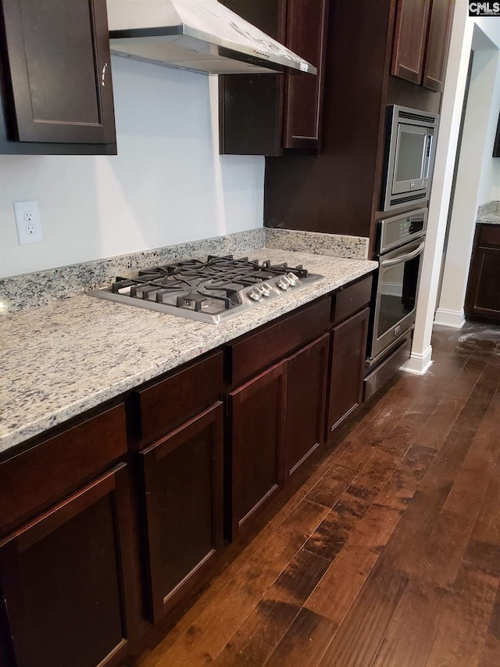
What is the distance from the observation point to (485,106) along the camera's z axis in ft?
12.5

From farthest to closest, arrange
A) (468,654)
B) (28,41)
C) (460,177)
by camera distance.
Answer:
1. (460,177)
2. (468,654)
3. (28,41)

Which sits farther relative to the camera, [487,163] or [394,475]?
[487,163]

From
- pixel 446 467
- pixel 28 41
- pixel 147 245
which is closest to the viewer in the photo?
pixel 28 41

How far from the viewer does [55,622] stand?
108cm

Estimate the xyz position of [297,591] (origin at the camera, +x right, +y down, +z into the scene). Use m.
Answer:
(0.16, 0.86, 1.68)

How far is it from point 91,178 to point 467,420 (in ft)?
7.53

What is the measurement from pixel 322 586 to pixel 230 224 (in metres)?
1.61

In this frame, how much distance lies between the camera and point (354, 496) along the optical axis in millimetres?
2152

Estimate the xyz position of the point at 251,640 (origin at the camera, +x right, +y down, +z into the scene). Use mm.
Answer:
(6, 920, 1509)

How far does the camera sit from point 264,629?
5.06ft

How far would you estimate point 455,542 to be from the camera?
1.91m

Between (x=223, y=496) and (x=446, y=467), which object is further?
(x=446, y=467)

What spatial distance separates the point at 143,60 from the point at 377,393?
85.9 inches

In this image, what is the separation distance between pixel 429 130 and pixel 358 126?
2.22 feet

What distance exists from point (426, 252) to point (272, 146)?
140cm

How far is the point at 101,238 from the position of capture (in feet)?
5.94

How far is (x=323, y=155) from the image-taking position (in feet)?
7.77

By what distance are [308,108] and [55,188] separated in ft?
3.94

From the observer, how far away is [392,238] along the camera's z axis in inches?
99.6

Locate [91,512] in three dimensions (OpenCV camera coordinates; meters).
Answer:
(-0.35, 0.40, 1.12)

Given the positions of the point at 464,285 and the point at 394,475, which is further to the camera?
the point at 464,285

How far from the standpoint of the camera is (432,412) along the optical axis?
2.88 m
